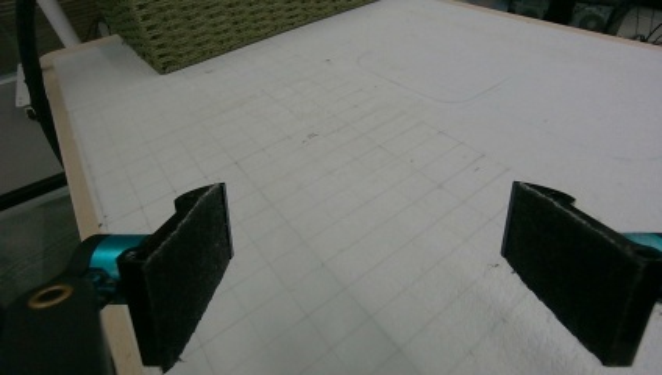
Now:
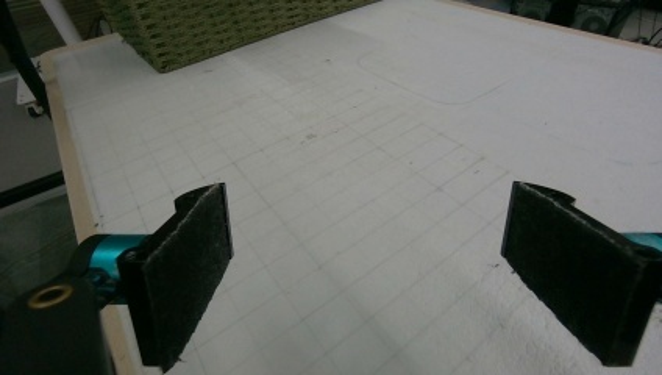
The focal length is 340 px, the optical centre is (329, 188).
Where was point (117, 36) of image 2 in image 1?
[117, 38]
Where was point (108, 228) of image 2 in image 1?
[112, 228]
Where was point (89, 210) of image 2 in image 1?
[93, 210]
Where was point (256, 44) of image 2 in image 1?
[256, 44]
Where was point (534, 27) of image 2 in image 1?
[533, 25]
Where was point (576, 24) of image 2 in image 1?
[575, 22]
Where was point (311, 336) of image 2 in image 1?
[315, 332]
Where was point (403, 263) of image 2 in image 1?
[405, 259]
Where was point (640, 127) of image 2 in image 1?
[639, 123]
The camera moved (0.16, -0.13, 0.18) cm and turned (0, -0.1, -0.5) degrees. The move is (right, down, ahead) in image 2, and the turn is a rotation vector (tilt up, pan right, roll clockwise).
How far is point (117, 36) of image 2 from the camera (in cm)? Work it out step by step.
Same point in image 1: (117, 38)
Lens distortion: small
With the camera's turn undone = (117, 38) rotated by (0, 0.1, 0.5) degrees = (119, 36)
Shift in x = 119 − 117 = 2 px, too small to triangulate
Estimated depth ≈ 50.5 cm
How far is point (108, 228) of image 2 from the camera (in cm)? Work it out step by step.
Same point in image 1: (112, 228)
Lens distortion: small
With the camera's turn undone = (112, 228) rotated by (0, 0.1, 0.5) degrees = (112, 226)
Shift in x = 112 − 108 = 4 px, too small to triangulate
Estimated depth ≈ 21.9 cm
